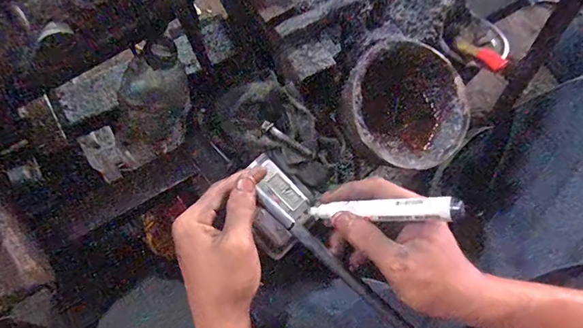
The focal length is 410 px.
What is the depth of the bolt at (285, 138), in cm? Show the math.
Edges: (261, 124), (313, 157)
Physical span ≈ 6.2 cm
Apparent span = √((313 - 261)² + (157 - 124)²) = 62 px
Distance = focal length · physical span / apparent span = 410 · 6.2 / 62 = 41.0 cm
